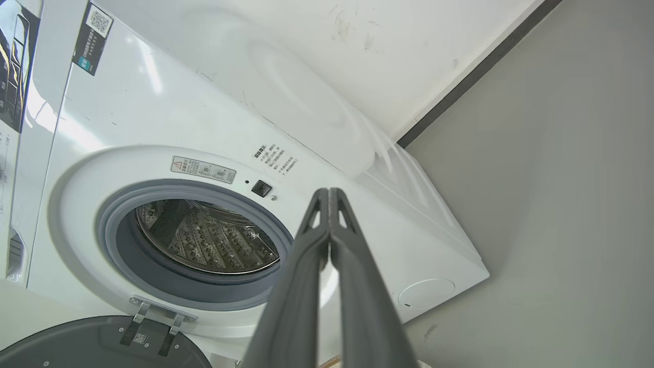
(1) What's the camera's distance to the point at x=234, y=23?
Options: 13.7 inches | 19.6 inches
Solution: 19.6 inches
(2) What's the camera's distance to the point at x=461, y=249?
Options: 18.7 inches | 9.0 inches
Solution: 18.7 inches
(3) What's the camera's distance to the point at x=140, y=171?
Options: 13.3 inches | 28.4 inches | 6.2 inches | 60.7 inches
Solution: 13.3 inches
(4) What's the camera's distance to the point at x=560, y=219?
Options: 111.4 inches | 60.9 inches | 18.2 inches | 33.3 inches
Solution: 18.2 inches
